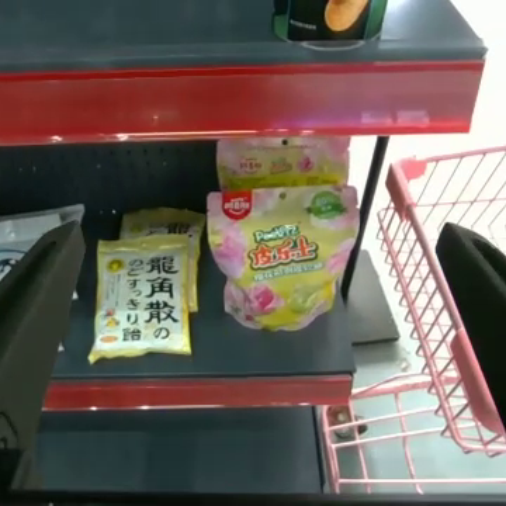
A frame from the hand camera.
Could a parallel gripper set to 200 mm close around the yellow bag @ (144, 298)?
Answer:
yes
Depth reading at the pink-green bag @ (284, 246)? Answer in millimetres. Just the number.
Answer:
530
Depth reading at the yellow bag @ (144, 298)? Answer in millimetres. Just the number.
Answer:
626
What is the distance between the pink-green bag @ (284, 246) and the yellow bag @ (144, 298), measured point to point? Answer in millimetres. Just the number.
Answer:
213
